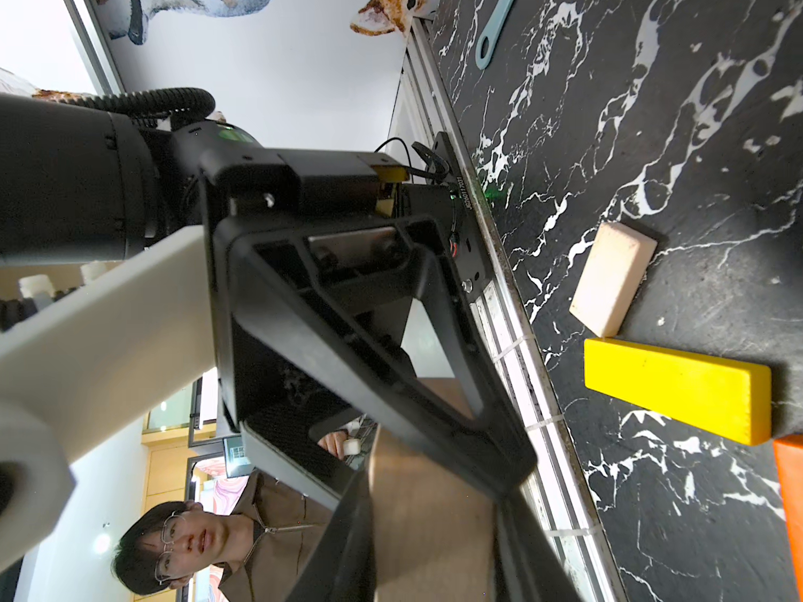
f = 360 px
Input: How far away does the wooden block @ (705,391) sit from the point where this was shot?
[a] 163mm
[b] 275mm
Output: a
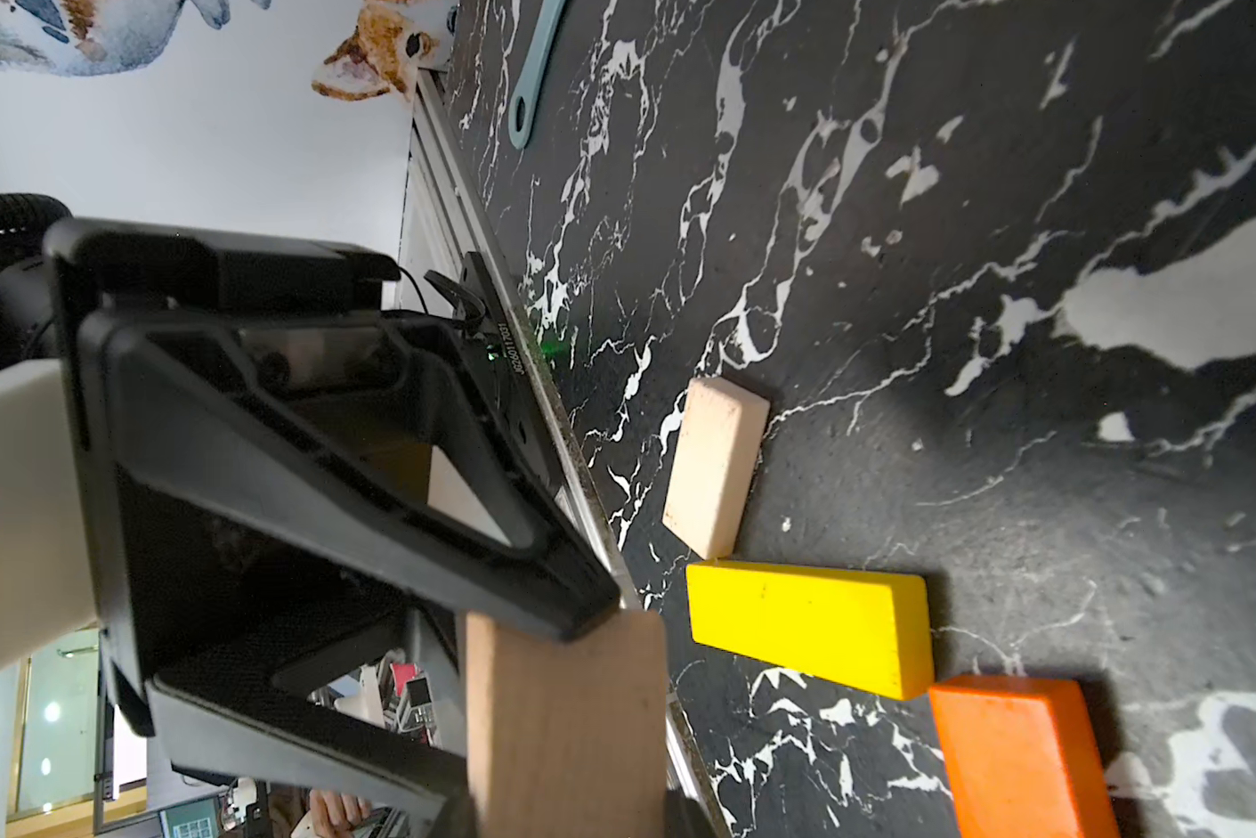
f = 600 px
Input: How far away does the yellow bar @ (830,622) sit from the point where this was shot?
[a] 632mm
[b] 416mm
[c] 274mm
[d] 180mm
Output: d
